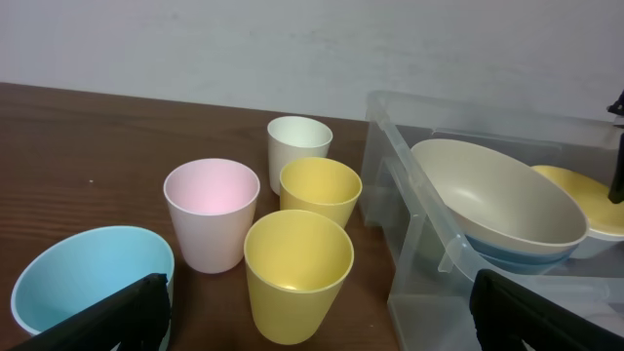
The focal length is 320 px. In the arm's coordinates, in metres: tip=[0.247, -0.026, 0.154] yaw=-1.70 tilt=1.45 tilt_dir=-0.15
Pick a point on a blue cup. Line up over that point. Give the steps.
Blue cup: pixel (104, 257)
Spot straight below the gripper: below the image
Error right in the image ≈ -0.123 m
Error up in the image ≈ 0.084 m
Image right, in the arm's axes = (cos(yaw), sin(yaw)) = (cos(-1.70), sin(-1.70)) = (-0.129, -0.992)
Image up, in the arm's axes = (-sin(yaw), cos(yaw)) = (0.992, -0.129)
Move = error right × image right + error up × image up = -0.123 × (-0.129, -0.992) + 0.084 × (0.992, -0.129) = (0.099, 0.111) m
Goal = tip + move = (0.247, -0.026) + (0.099, 0.111) = (0.346, 0.085) m
Length of the move = √(0.099² + 0.111²) = 0.149 m
Lined up before the move (within 0.02 m)? 0.149 ≥ 0.02, so no
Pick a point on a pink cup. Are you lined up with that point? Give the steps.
Pink cup: pixel (211, 186)
Spot straight below the gripper: below the image
Error right in the image ≈ -0.079 m
Error up in the image ≈ 0.180 m
Image right, in the arm's axes = (cos(yaw), sin(yaw)) = (cos(-1.70), sin(-1.70)) = (-0.129, -0.992)
Image up, in the arm's axes = (-sin(yaw), cos(yaw)) = (0.992, -0.129)
Move = error right × image right + error up × image up = -0.079 × (-0.129, -0.992) + 0.180 × (0.992, -0.129) = (0.189, 0.055) m
Goal = tip + move = (0.247, -0.026) + (0.189, 0.055) = (0.436, 0.029) m
Length of the move = √(0.189² + 0.055²) = 0.197 m
Lined up (within 0.02 m)? 0.197 ≥ 0.02, so no
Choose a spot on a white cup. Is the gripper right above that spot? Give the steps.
White cup: pixel (299, 136)
Spot straight below the gripper: below the image
Error right in the image ≈ -0.002 m
Error up in the image ≈ 0.300 m
Image right, in the arm's axes = (cos(yaw), sin(yaw)) = (cos(-1.70), sin(-1.70)) = (-0.129, -0.992)
Image up, in the arm's axes = (-sin(yaw), cos(yaw)) = (0.992, -0.129)
Move = error right × image right + error up × image up = -0.002 × (-0.129, -0.992) + 0.300 × (0.992, -0.129) = (0.298, -0.037) m
Goal = tip + move = (0.247, -0.026) + (0.298, -0.037) = (0.545, -0.063) m
Length of the move = √(0.298² + (-0.037)²) = 0.300 m
Lined up (within 0.02 m)? 0.300 ≥ 0.02, so no
